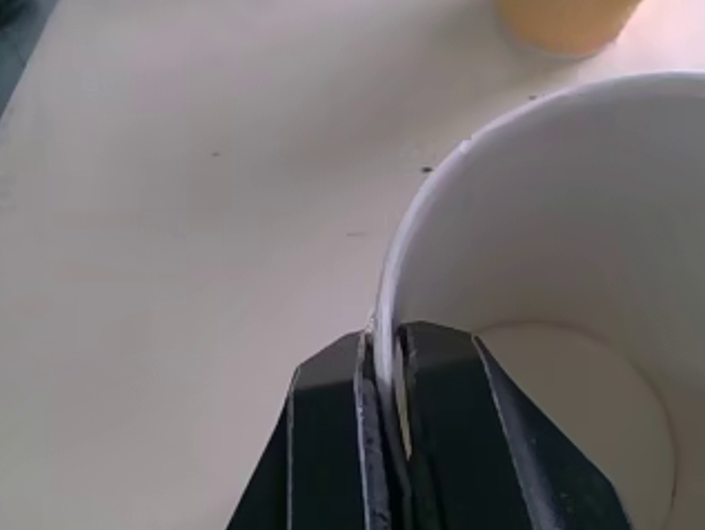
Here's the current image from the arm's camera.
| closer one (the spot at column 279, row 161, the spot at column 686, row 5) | the spot at column 279, row 161 |
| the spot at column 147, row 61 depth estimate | 33.3 centimeters |
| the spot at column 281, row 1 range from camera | 35.5 centimeters |
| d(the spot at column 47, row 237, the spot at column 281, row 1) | 13.5 centimeters |
